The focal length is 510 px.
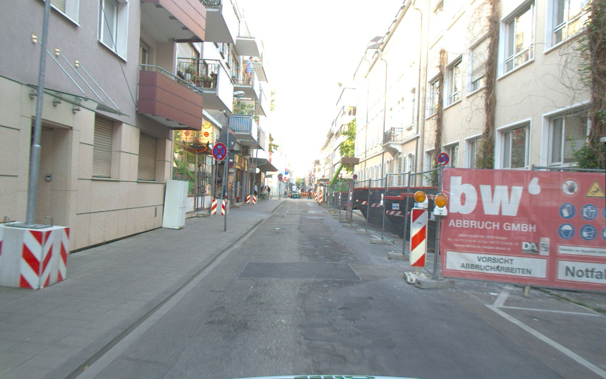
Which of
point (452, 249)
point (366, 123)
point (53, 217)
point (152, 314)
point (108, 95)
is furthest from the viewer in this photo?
point (366, 123)

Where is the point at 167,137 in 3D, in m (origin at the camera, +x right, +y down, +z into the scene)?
(-4.53, -1.49, 16.39)

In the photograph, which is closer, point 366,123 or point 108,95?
point 108,95

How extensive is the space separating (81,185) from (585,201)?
9.09 m

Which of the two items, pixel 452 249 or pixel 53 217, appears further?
pixel 53 217

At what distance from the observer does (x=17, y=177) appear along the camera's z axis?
7.76 m

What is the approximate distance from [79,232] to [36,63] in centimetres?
331

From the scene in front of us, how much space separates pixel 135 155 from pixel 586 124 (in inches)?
433

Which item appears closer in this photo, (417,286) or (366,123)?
(417,286)

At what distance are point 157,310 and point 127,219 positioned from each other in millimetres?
6661

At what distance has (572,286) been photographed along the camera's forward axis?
8033mm

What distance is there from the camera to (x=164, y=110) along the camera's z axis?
1366 cm

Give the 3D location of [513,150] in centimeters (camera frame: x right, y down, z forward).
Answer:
(794, -131, 1966)

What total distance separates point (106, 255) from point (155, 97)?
14.2ft

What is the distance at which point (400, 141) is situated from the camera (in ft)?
123

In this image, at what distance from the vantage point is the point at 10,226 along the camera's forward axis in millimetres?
7483

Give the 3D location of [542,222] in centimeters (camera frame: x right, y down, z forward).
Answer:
(377, 56, 820)

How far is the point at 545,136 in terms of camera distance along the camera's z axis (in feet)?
50.5

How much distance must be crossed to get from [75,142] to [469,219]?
24.2 feet

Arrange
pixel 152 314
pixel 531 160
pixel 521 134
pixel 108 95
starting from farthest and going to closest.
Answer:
pixel 521 134
pixel 531 160
pixel 108 95
pixel 152 314

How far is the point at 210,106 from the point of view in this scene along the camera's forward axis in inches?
780

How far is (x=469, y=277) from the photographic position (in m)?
8.50

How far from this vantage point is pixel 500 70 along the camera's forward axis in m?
19.1
